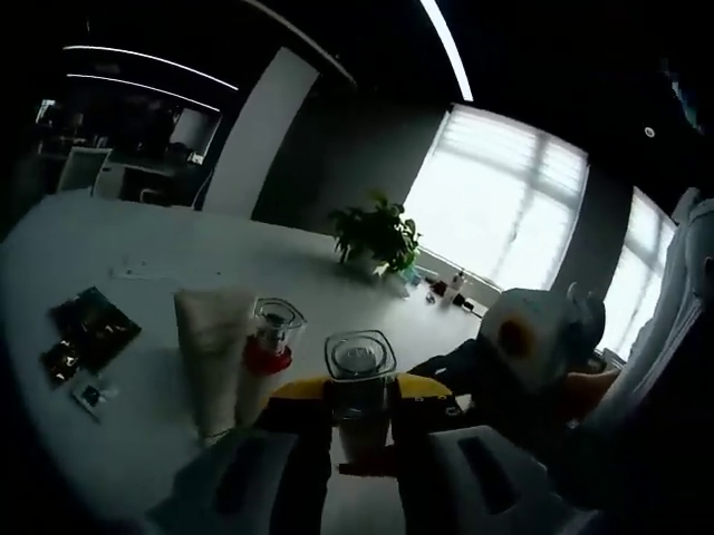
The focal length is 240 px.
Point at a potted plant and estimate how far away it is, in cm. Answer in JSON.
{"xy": [375, 239], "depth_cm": 94.2}
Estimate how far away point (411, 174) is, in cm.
244.2
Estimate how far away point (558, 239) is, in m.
1.68
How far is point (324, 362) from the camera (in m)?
0.38
